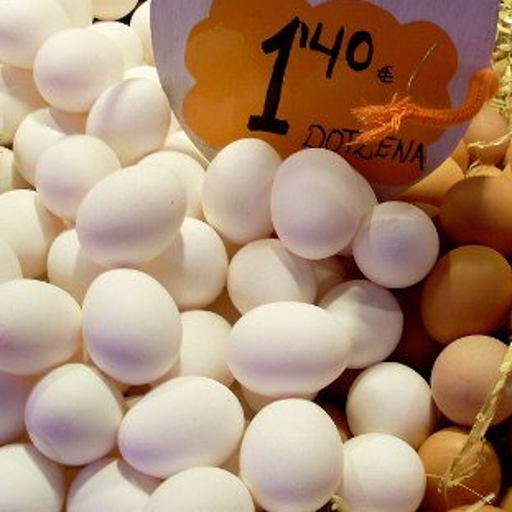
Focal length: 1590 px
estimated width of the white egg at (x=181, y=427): 4.1 centimetres
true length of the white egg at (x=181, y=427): 6.0 centimetres
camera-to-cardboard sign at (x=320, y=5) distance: 81.9 centimetres
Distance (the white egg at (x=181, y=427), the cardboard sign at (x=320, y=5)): 22.7 centimetres
